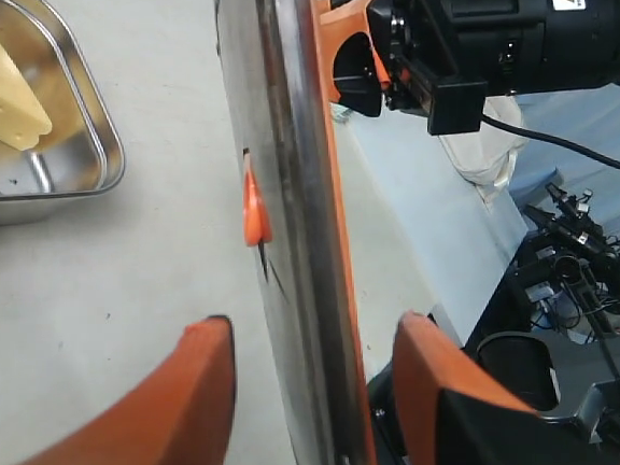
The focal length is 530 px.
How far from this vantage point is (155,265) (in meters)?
0.40

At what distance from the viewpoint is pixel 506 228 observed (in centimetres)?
175.7

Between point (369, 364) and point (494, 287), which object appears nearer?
point (369, 364)

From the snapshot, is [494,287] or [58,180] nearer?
[58,180]

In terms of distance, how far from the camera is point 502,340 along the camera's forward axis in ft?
1.72

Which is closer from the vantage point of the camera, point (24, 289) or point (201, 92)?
point (24, 289)

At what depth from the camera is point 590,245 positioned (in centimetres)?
142.3

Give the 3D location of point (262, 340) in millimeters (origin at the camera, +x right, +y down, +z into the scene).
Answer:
(-42, 94, 465)

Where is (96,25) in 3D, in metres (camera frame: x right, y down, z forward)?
(-0.194, -0.188, 0.479)

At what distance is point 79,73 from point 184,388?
323mm

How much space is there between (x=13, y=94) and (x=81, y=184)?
0.07m

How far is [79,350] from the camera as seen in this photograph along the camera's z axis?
323mm

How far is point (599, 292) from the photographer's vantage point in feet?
4.75

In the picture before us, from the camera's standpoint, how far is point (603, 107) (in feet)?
10.86

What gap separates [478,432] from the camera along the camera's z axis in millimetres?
74

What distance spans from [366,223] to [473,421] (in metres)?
0.72

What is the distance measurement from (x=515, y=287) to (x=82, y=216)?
1298 millimetres
